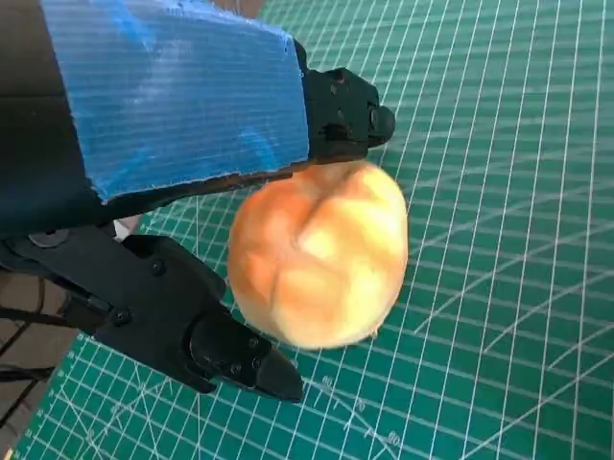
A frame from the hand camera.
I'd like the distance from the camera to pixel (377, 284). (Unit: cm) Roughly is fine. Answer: 12 centimetres
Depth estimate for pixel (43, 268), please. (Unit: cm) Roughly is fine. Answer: 7 centimetres
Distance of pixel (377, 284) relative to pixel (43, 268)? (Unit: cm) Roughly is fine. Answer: 9 centimetres
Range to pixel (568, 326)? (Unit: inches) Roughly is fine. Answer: 5 inches
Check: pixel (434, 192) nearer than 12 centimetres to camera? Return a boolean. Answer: false
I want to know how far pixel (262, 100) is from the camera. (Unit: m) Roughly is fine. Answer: 0.07 metres
